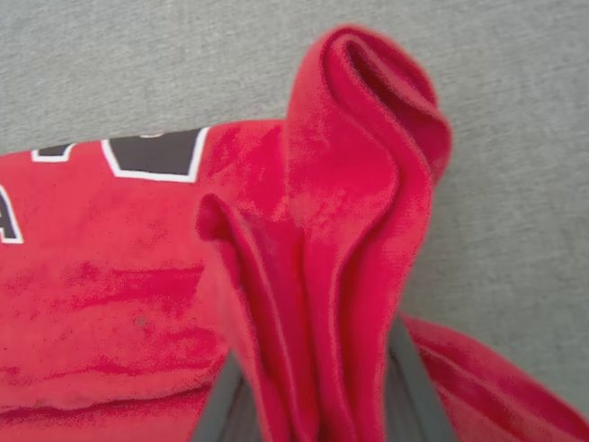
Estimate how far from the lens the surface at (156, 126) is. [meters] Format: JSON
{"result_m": 0.183}
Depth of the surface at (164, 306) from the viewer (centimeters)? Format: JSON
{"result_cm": 15.3}
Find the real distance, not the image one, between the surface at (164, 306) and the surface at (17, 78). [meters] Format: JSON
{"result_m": 0.145}
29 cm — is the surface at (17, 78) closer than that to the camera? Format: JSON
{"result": true}
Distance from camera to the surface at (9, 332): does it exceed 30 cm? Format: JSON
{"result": false}
